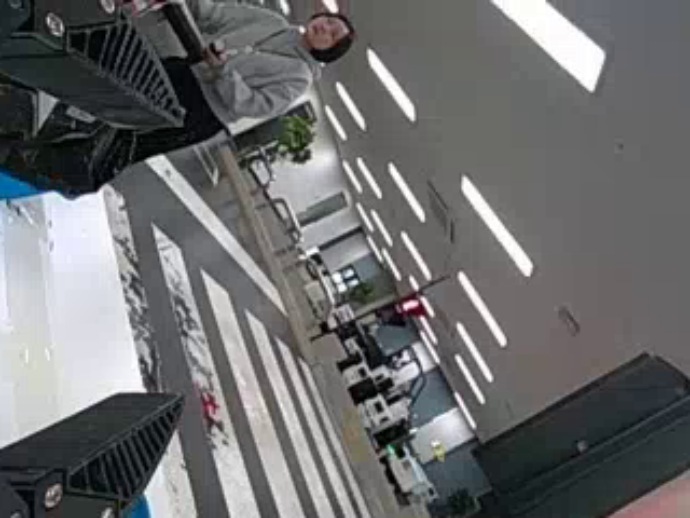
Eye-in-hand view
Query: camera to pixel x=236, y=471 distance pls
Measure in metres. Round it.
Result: Approximately 2.7 metres.
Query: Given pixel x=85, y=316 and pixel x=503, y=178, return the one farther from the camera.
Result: Probably pixel x=503, y=178.
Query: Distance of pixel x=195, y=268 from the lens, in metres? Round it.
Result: 3.8 metres, roughly.
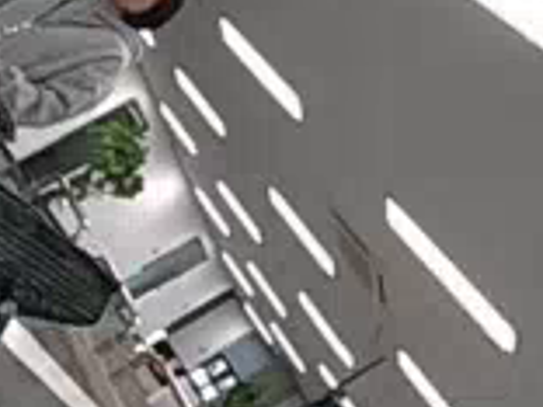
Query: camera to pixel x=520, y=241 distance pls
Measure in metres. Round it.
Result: Approximately 3.9 metres.
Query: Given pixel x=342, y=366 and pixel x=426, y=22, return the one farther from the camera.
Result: Probably pixel x=342, y=366.
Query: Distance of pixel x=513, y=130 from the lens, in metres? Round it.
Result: 3.5 metres, roughly.
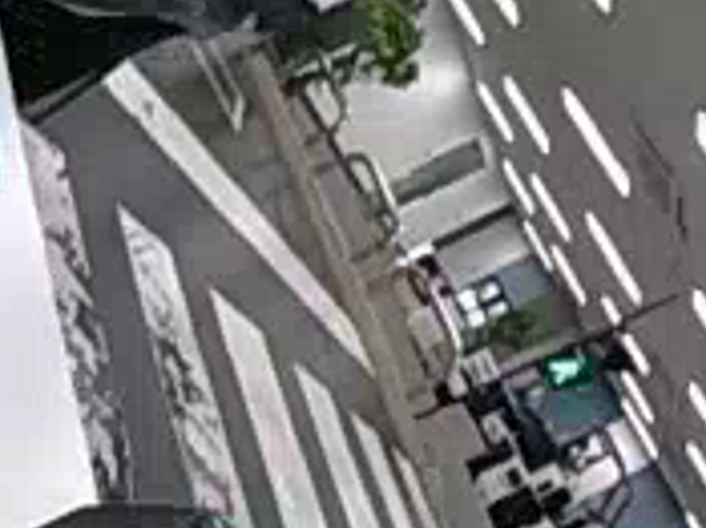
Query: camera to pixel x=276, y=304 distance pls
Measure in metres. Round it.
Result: Approximately 5.2 metres.
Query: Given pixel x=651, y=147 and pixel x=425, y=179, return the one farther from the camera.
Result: Probably pixel x=425, y=179.
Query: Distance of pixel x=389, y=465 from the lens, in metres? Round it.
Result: 6.1 metres, roughly.
